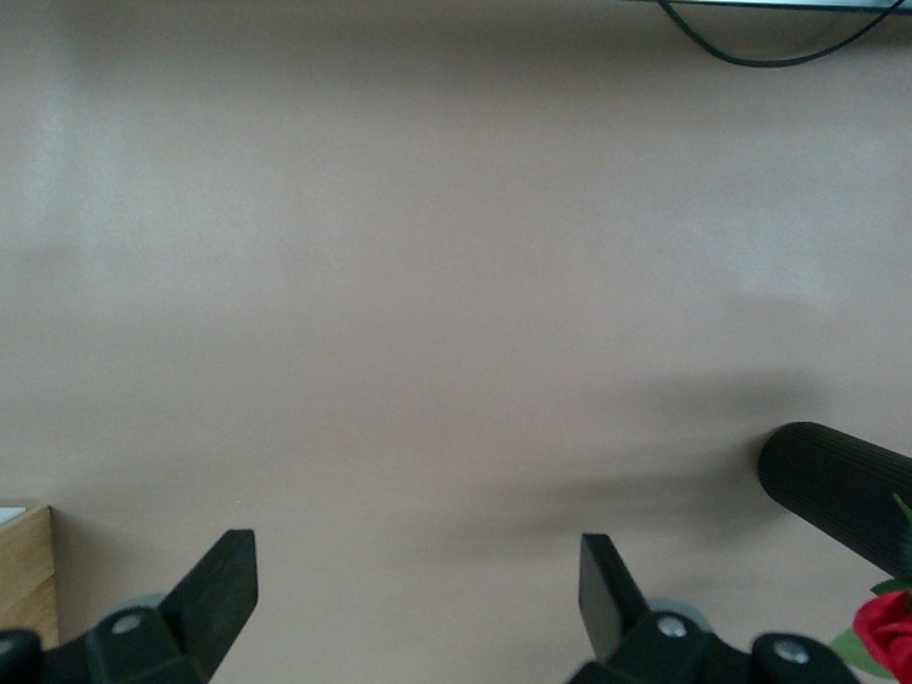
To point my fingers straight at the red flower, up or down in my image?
down
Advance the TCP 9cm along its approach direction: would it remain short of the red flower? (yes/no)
Yes
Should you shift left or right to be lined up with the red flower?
right
